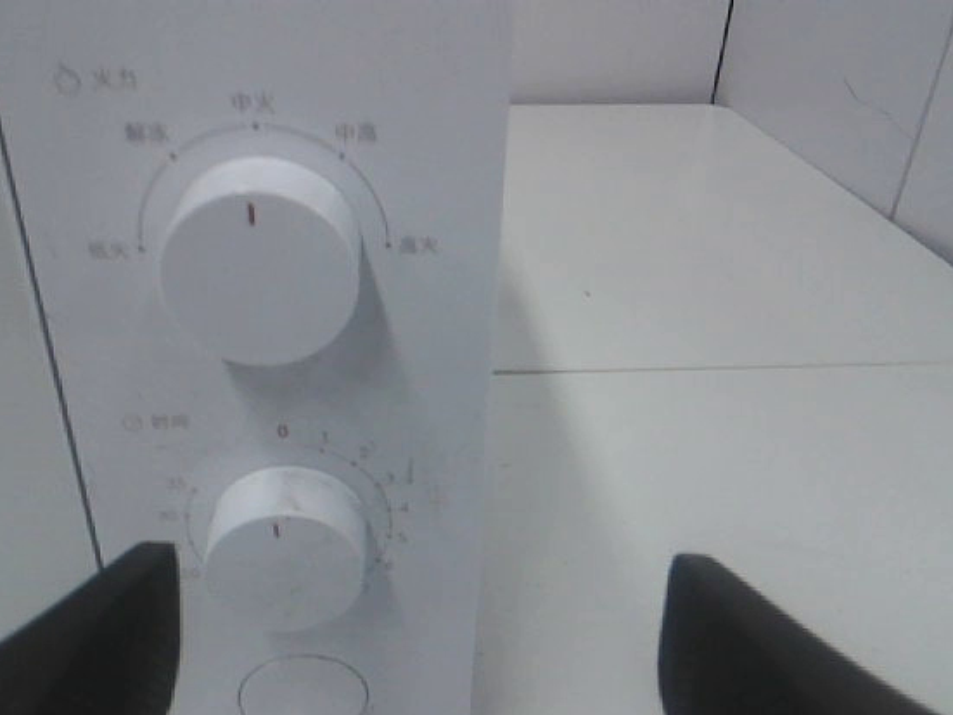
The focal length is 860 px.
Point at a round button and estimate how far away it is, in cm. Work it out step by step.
Position in the image: (303, 696)
Endpoints: (239, 699), (367, 699)
Size in pixels = 367 - 239 = 128 px
True size ≈ 3.5 cm
Depth = focal length · true size / size in pixels = 860 · 3.5 / 128 = 23.5 cm
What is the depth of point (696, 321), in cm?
54.1
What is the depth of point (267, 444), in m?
0.196
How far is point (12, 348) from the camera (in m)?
0.180
